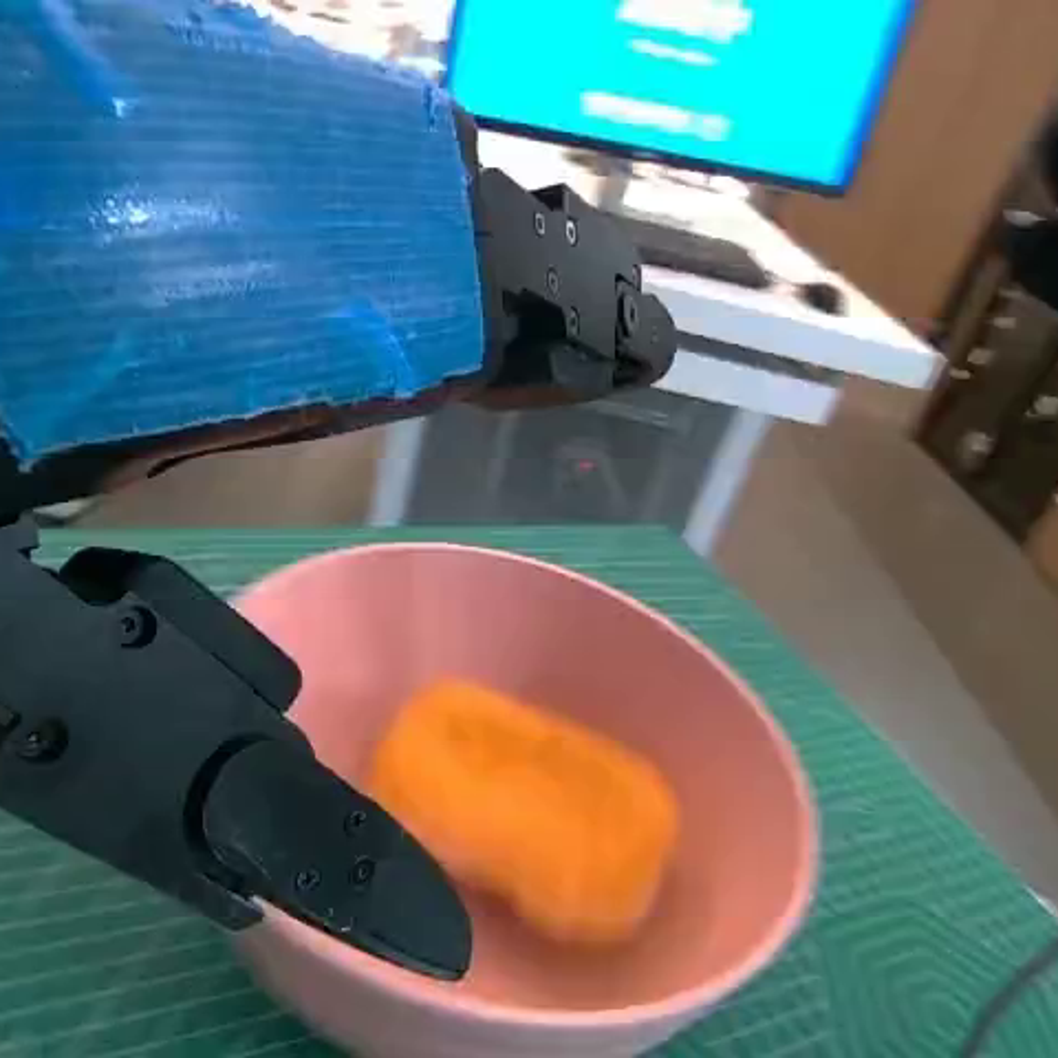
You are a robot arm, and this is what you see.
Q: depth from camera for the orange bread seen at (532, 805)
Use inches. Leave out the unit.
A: 11.6
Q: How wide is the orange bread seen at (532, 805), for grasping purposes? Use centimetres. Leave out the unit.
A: 6.7
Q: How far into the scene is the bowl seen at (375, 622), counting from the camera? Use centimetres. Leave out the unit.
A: 33.0
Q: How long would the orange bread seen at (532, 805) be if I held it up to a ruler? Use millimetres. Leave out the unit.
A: 105
